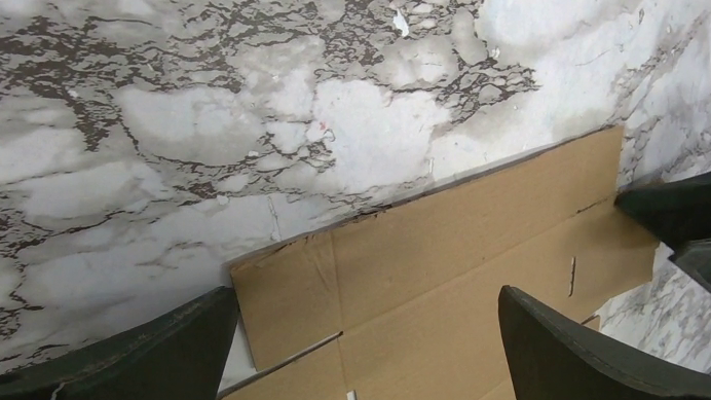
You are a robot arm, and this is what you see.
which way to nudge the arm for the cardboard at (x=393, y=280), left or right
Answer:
right
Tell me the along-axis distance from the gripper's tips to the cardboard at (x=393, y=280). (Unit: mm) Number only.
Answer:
31
